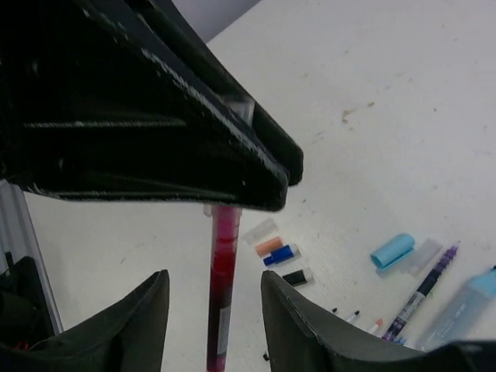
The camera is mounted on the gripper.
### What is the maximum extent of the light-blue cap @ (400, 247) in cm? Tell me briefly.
It measures roughly 4.3 cm.

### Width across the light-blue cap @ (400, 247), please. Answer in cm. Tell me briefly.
2.0 cm wide.

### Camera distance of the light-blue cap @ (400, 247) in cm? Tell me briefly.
33.1 cm or so.

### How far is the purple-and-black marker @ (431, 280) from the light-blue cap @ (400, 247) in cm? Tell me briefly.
My estimate is 4.0 cm.

